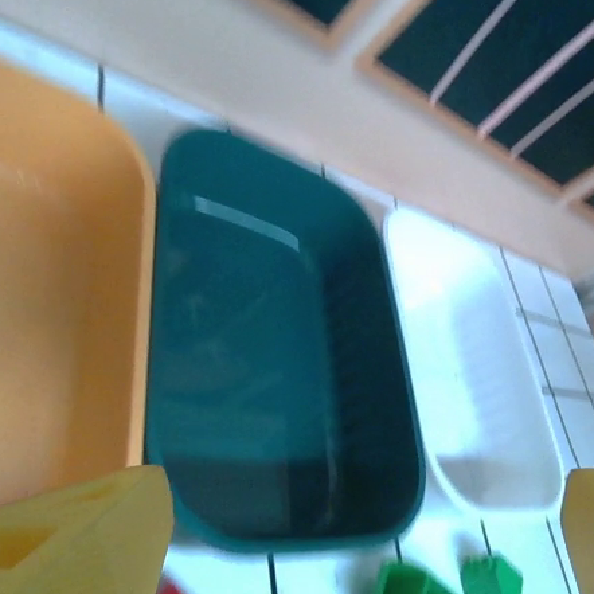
closer to TCP (the white tub at (493, 461)/the orange tub at (43, 195)) ... The orange tub
required lateral move for the teal tub at (282, 425) ... Left
the teal tub at (282, 425) forward offset from the fingertips along the tool axis ... 19 centimetres
